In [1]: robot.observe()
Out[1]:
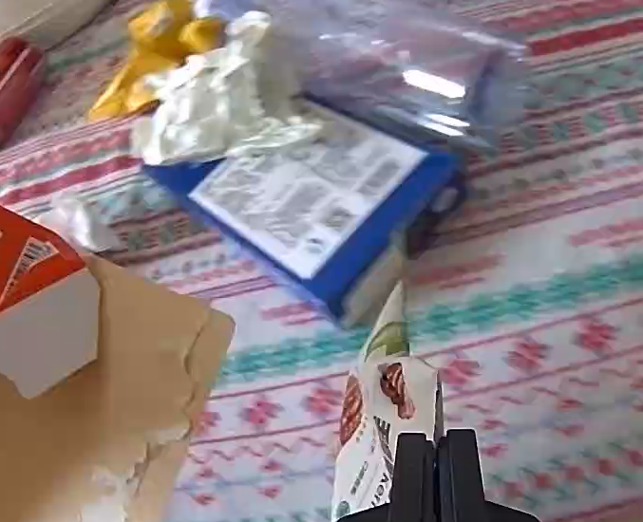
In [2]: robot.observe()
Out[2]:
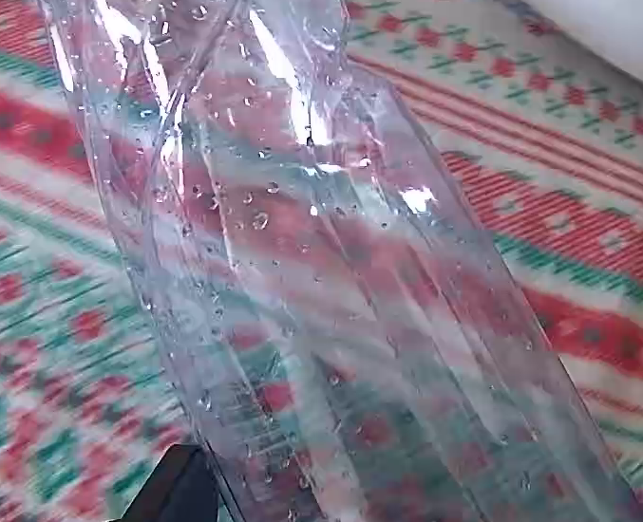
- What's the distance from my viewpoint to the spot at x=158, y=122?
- Approx. 4.1 in
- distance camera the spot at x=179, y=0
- Approx. 4.3 in
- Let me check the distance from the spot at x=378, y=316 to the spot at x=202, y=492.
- Approx. 1.4 in
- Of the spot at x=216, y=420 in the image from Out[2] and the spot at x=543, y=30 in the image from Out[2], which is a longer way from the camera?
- The spot at x=543, y=30 in the image from Out[2]
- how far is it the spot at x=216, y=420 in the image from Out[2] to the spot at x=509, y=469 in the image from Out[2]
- Approx. 1.6 in
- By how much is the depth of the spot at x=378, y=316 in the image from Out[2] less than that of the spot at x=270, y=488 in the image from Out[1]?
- 7.0 in
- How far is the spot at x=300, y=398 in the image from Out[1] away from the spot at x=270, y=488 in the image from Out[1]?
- Approx. 1.6 in
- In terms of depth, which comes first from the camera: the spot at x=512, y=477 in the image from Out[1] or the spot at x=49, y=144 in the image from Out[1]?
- The spot at x=512, y=477 in the image from Out[1]
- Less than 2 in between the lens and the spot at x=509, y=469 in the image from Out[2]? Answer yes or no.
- No
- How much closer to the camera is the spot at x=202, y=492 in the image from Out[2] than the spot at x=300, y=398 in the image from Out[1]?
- 7.9 in
